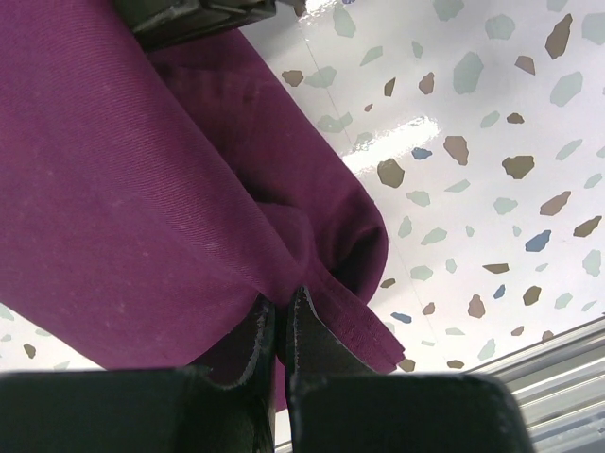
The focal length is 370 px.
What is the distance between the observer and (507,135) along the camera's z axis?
0.211 metres

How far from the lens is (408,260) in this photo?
24.1 centimetres

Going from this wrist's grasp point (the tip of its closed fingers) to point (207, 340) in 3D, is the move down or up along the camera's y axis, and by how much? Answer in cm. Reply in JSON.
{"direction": "down", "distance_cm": 3.1}

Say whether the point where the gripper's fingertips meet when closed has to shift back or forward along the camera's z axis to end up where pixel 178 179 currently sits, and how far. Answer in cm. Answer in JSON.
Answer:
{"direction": "back", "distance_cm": 2.8}

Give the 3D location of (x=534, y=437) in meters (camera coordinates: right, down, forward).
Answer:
(0.192, 0.177, 0.310)

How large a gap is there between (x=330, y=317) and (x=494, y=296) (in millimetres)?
161

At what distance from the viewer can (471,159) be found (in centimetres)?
21.6

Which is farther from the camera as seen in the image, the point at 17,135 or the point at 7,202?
the point at 7,202

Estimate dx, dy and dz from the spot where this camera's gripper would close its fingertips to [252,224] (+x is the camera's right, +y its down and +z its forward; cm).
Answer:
(-1.1, -2.6, -2.1)

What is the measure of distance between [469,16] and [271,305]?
0.176 m

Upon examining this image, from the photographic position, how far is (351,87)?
19.7cm

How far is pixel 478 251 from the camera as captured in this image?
0.790 feet

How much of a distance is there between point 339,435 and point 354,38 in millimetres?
196

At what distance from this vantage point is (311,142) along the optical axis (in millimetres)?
194

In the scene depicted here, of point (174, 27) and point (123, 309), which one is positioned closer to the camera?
point (174, 27)

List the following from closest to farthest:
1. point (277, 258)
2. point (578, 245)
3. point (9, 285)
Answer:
point (277, 258) < point (9, 285) < point (578, 245)

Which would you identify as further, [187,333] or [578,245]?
[578,245]

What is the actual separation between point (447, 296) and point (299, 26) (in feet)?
0.632

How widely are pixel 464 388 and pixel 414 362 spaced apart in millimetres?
266

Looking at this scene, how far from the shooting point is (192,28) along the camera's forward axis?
0.114 m

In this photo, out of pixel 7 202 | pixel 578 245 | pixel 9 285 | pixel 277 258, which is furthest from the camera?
pixel 578 245

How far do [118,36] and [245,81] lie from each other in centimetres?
7.5

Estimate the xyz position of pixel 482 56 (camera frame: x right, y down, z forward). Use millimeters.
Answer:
(93, -92, 194)

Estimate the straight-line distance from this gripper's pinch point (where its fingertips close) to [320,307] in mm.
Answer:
15

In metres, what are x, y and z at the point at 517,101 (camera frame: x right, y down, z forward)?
(0.117, -0.072, 0.204)

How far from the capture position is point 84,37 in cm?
11.2

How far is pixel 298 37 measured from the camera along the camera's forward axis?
0.186m
